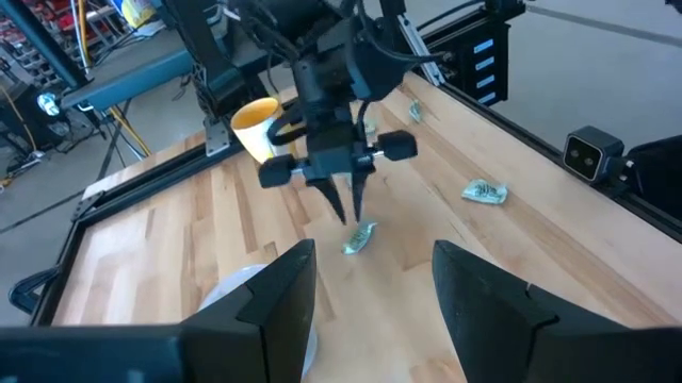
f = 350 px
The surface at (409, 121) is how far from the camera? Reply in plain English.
57.9 centimeters, roughly.
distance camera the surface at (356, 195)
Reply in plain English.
Maybe 42.4 centimeters.
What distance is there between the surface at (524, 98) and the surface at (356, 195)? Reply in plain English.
roughly 175.7 centimeters
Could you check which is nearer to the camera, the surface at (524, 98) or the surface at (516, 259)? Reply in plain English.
The surface at (516, 259), it seems.
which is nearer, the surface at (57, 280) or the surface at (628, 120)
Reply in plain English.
The surface at (57, 280), by the look of it.
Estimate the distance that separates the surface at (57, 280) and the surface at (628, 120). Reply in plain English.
Around 200.8 centimeters, point to point.
